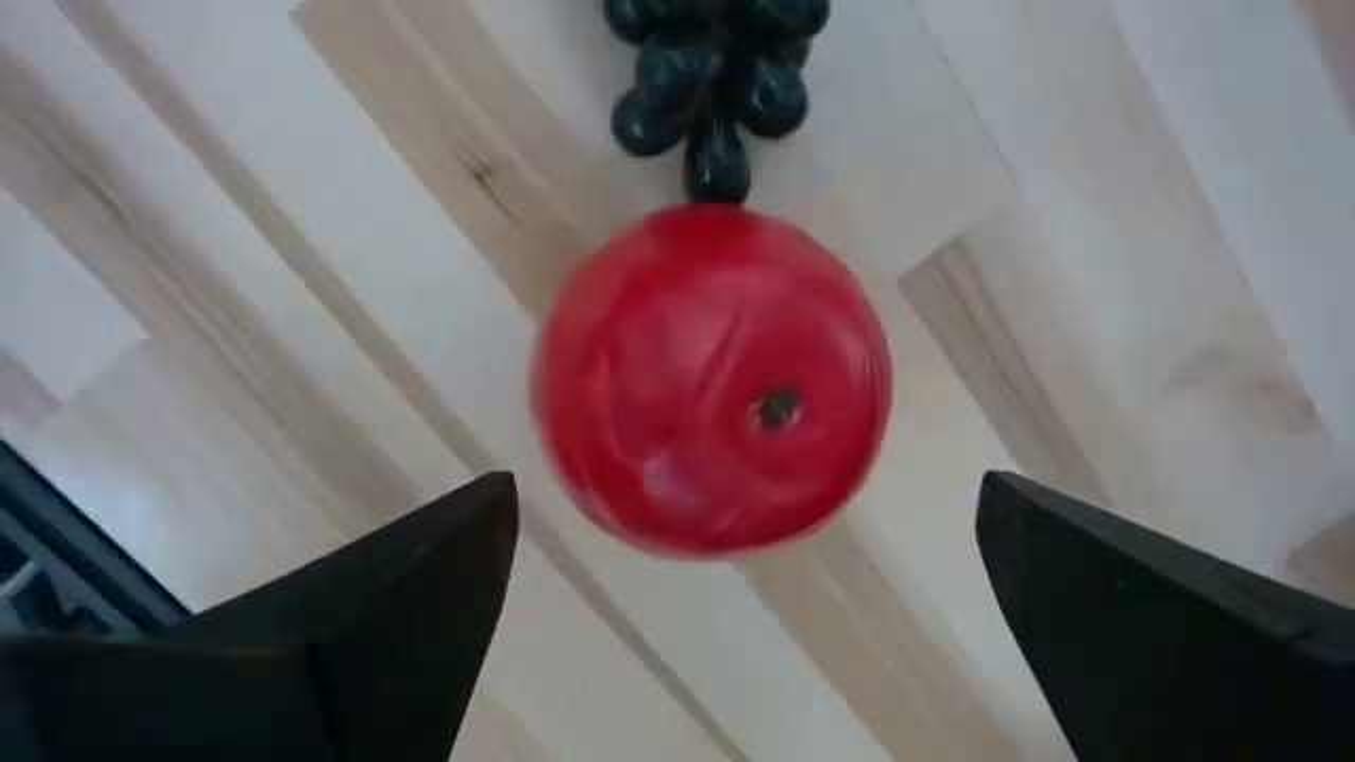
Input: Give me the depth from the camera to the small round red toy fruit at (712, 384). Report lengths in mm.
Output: around 121 mm
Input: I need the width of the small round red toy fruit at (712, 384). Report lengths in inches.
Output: around 2.6 in
